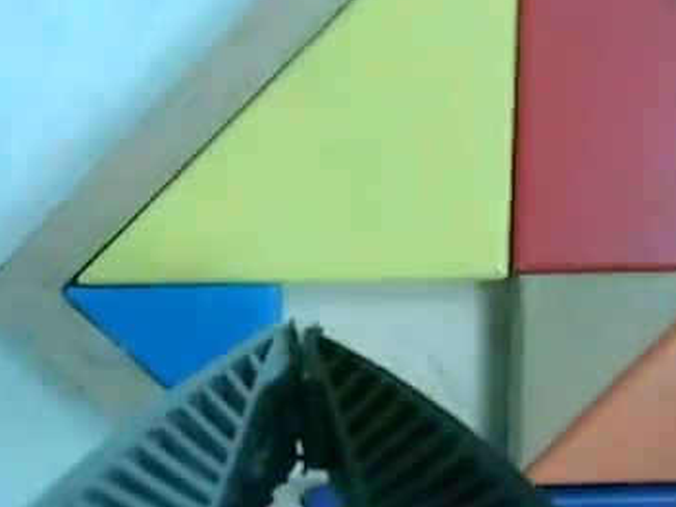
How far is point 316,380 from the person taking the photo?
0.12 meters

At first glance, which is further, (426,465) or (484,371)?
(484,371)

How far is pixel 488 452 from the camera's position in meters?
0.10

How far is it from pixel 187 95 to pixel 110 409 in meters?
0.05

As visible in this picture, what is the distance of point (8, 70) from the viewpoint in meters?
0.14

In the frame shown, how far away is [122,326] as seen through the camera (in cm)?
14.4

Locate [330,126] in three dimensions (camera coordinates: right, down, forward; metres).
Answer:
(-0.001, -0.020, 0.139)

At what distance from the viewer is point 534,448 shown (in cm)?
15.2

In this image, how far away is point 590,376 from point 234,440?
7.1cm

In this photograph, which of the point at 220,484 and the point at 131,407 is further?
the point at 131,407

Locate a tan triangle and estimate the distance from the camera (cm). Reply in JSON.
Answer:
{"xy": [601, 319], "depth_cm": 14.7}

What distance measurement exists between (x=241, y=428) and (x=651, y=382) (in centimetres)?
7.8

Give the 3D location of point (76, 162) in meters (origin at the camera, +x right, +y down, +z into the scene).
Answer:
(-0.044, -0.015, 0.147)

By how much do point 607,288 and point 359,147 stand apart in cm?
4.8

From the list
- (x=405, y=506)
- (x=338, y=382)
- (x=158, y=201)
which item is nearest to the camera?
(x=405, y=506)

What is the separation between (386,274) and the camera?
0.14m

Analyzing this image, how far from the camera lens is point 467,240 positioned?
142mm

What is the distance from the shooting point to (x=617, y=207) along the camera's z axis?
0.14 m
